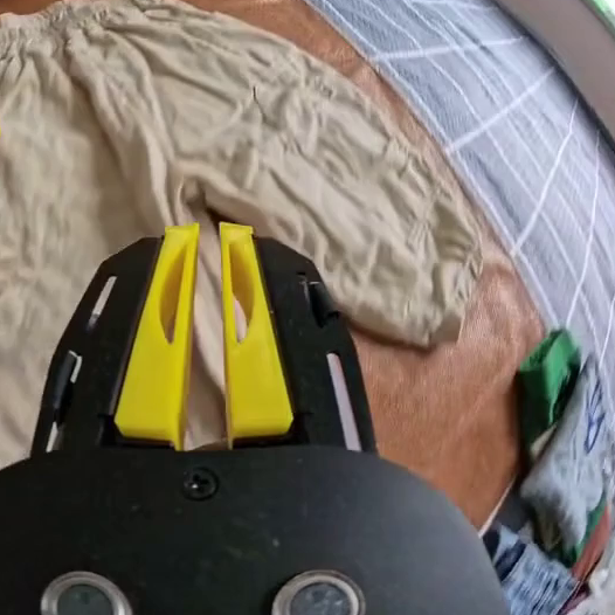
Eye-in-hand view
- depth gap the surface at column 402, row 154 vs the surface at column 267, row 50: 0.089 metres.
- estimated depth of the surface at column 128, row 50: 0.219 metres.
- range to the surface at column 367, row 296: 0.325 metres.
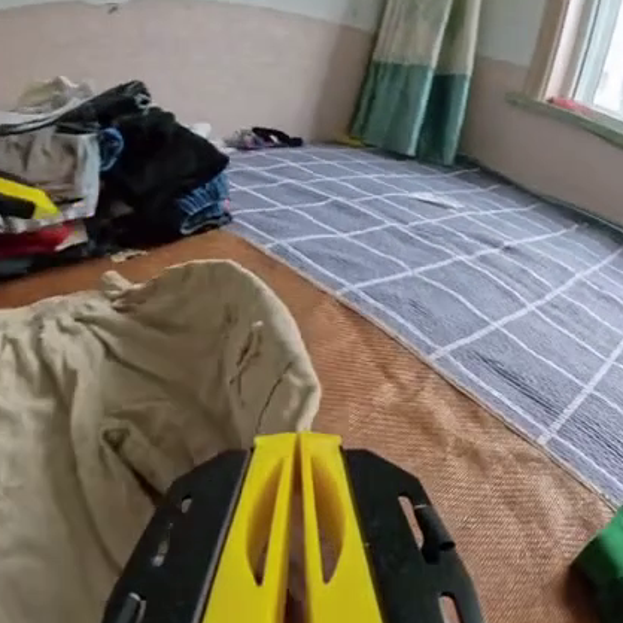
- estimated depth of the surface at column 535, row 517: 0.344 metres.
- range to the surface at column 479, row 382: 0.518 metres.
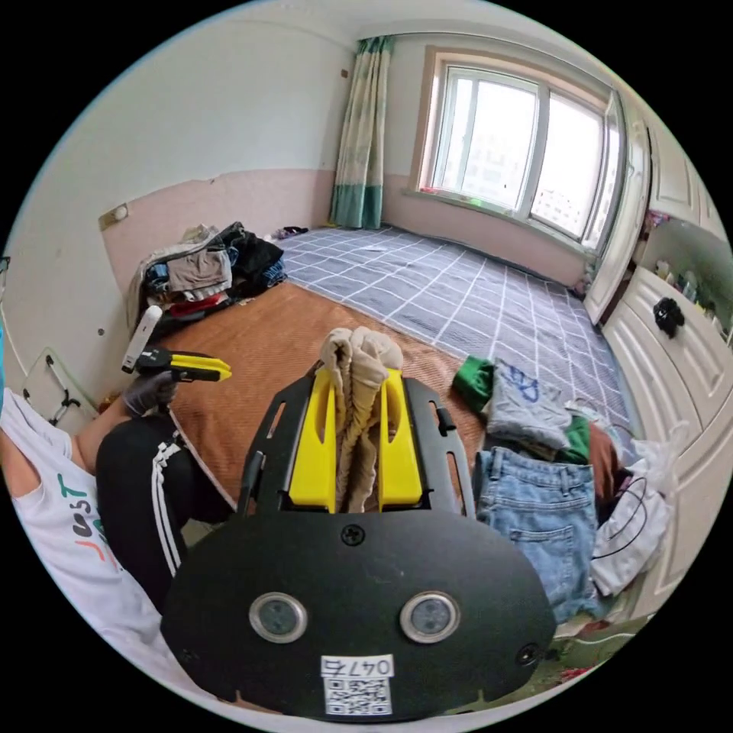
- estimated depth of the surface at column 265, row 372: 0.506 metres.
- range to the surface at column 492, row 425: 0.412 metres.
